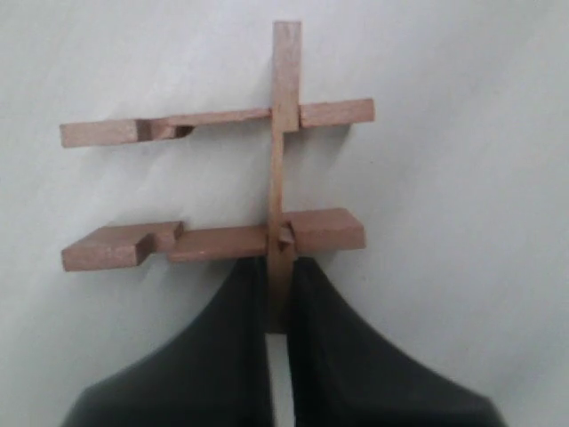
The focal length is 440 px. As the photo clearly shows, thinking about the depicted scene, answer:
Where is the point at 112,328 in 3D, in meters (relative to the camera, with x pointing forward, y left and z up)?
(0.133, 0.051, -0.041)

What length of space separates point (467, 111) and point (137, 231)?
0.100 meters

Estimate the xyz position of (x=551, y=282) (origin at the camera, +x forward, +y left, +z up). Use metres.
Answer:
(0.137, -0.083, -0.027)

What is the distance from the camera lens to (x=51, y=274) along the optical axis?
5.13 inches

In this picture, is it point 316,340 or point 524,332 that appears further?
point 524,332

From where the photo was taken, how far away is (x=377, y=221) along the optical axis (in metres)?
0.133

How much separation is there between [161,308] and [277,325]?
0.043 metres

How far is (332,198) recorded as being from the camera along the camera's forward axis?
0.431ft

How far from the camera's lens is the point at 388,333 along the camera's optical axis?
0.137m

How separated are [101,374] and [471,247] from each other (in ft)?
0.391

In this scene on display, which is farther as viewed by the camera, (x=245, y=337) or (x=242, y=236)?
(x=242, y=236)

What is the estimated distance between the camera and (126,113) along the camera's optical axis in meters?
0.126

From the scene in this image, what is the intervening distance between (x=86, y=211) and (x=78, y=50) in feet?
0.149

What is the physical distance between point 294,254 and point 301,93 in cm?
4.9

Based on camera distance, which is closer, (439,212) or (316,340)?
(316,340)

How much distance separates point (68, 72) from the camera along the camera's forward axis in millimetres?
124

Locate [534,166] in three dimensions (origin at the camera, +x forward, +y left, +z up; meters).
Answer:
(0.132, -0.075, 0.008)

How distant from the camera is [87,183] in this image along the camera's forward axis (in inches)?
5.03

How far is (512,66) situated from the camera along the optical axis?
0.422 feet

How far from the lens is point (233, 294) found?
93 mm

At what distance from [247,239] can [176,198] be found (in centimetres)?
2.8
